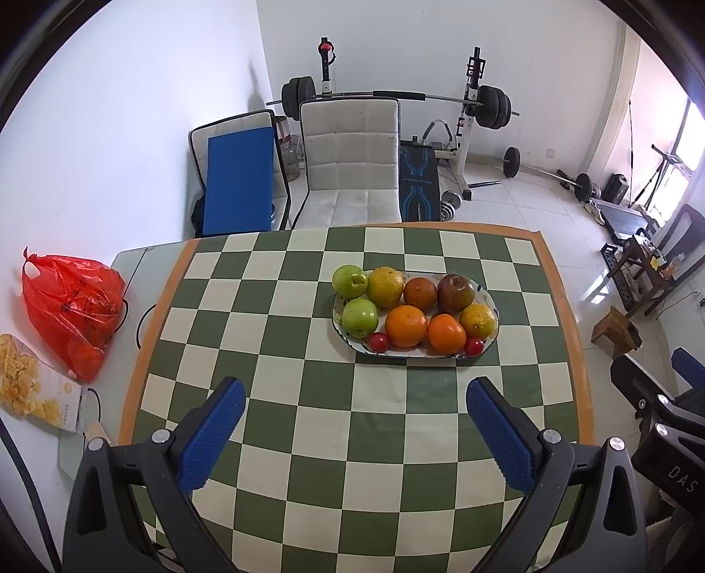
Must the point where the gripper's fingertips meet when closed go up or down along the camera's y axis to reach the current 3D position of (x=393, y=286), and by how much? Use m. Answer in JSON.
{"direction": "up", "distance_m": 0.054}

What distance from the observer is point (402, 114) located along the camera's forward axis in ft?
5.77

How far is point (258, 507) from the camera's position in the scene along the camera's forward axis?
0.953 feet

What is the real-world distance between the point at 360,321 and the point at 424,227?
0.30 m

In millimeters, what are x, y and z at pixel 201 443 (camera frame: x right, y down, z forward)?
(-51, 48, 70)

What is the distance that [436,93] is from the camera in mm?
1569

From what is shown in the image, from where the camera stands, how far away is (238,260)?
54.4cm

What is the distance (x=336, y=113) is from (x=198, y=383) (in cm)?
102.9

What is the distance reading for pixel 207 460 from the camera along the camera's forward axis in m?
0.07

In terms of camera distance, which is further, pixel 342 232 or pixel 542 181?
pixel 542 181

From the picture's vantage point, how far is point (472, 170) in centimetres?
201.5

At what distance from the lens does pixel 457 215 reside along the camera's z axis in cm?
168.1

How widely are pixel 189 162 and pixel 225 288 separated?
87.3cm

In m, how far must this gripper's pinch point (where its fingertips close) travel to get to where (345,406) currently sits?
0.28

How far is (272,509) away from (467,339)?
393mm

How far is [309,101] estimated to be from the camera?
86.0 centimetres

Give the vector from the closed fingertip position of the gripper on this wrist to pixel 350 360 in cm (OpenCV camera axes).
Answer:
(-0.5, 6.2, 28.7)

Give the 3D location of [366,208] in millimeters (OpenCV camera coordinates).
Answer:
(52, -375, 1078)

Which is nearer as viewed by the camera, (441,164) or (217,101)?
(217,101)

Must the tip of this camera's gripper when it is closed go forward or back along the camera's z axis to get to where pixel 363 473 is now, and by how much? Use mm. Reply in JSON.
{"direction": "forward", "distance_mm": 192}

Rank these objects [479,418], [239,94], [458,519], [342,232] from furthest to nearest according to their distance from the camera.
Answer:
[239,94]
[342,232]
[458,519]
[479,418]

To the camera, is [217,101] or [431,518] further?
[217,101]

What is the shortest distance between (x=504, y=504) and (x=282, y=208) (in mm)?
1230

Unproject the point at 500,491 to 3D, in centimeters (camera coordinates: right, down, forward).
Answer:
(22.0, 29.0, 28.3)

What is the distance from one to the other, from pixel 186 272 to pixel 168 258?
0.10 meters

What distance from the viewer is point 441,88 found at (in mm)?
1521

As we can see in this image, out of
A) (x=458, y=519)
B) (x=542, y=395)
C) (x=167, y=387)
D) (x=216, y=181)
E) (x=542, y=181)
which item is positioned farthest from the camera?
(x=542, y=181)
